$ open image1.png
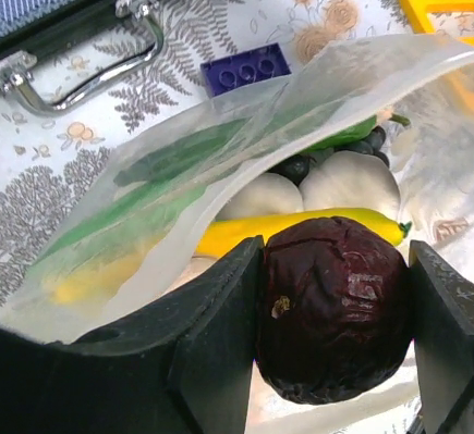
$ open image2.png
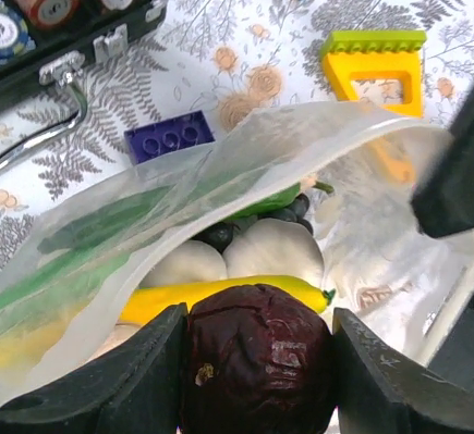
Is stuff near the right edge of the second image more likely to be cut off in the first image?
yes
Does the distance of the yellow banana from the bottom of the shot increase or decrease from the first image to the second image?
decrease
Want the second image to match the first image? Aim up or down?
down
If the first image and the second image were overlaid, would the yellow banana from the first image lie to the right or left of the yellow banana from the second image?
right
